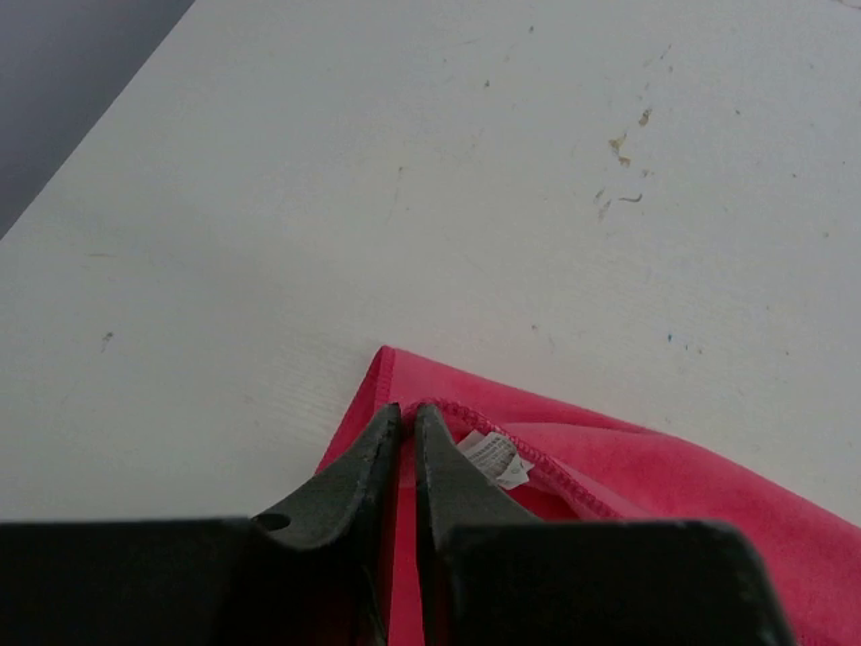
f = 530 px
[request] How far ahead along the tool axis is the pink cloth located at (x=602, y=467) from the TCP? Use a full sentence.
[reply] The fingertips would come level with the pink cloth located at (x=602, y=467) after a forward move of 3.4 cm.
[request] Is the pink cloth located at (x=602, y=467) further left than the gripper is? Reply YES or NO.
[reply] NO
